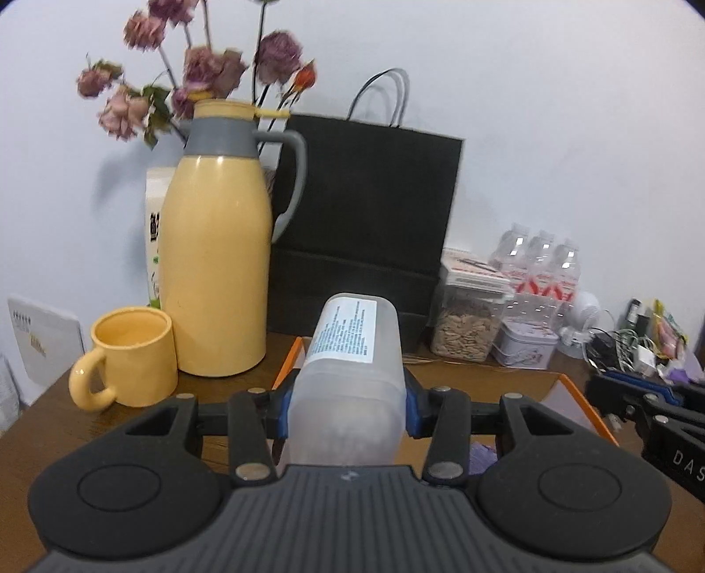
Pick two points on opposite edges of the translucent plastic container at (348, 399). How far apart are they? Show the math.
Actual size ≈ 3.8 cm
Edges: (296, 378), (403, 381)
Apparent size = √((403 - 296)² + (381 - 378)²) = 107 px
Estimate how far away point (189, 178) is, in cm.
29.9
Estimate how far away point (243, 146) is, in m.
0.313
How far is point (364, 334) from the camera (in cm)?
13.4
